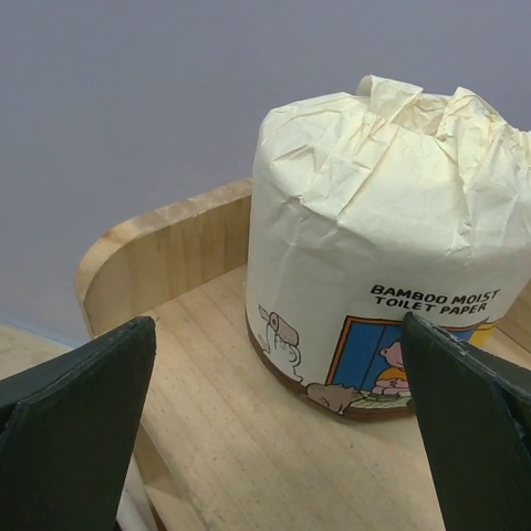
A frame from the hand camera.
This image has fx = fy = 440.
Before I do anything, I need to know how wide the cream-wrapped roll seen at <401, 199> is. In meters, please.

Probably around 0.102 m.

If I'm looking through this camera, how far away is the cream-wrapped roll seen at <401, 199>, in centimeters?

Roughly 12.6 cm from the viewpoint.

